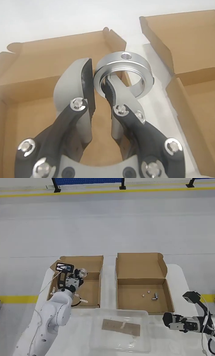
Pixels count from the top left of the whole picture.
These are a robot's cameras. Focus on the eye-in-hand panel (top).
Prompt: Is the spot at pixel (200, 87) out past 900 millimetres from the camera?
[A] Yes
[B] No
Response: [B] No

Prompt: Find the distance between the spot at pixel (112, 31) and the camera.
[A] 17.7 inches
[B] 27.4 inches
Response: [A] 17.7 inches

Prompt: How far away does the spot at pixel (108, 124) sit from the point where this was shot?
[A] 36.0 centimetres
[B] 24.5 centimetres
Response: [A] 36.0 centimetres

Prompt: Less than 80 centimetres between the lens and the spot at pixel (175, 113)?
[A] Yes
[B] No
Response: [A] Yes

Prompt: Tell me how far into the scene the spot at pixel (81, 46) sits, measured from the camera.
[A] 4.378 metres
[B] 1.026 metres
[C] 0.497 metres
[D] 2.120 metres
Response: [C] 0.497 metres

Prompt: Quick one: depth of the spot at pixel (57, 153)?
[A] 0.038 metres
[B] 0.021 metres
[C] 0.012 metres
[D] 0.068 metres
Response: [D] 0.068 metres

